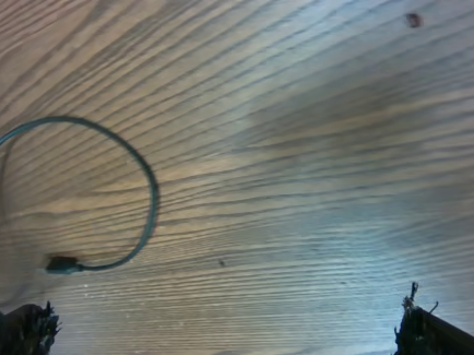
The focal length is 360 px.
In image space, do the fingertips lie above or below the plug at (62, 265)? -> below
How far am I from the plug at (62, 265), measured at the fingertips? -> 27.3 cm
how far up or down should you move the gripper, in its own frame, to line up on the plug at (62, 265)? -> 12.1 cm down
